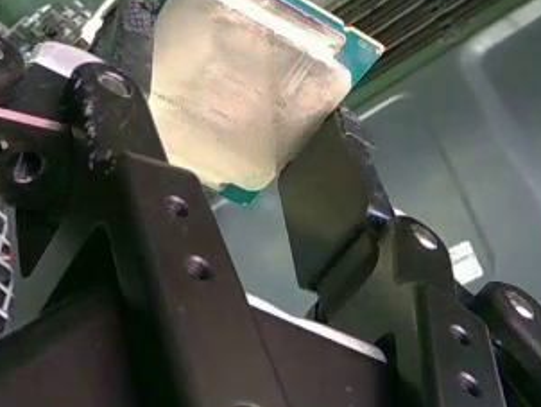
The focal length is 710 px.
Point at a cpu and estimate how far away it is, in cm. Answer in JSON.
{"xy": [242, 88], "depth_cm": 14.7}
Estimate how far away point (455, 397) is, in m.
0.082
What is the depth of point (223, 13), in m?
0.140
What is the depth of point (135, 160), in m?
0.094
